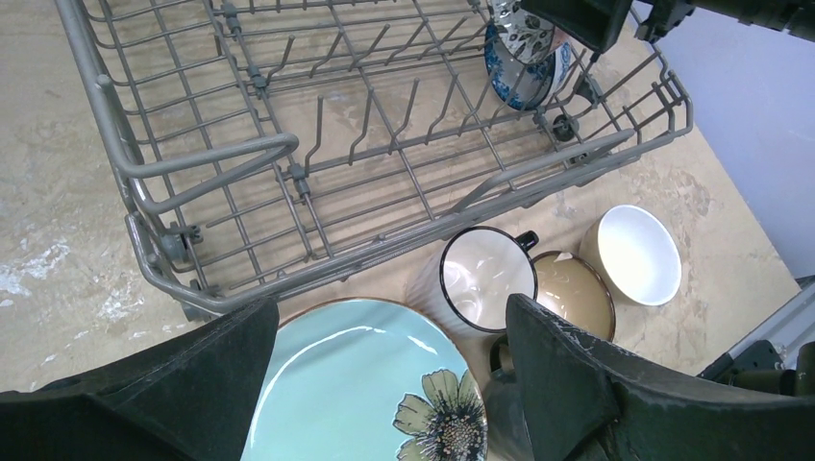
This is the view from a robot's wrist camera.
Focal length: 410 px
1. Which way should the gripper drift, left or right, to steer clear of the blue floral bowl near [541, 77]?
left
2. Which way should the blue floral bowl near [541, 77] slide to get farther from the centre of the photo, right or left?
right
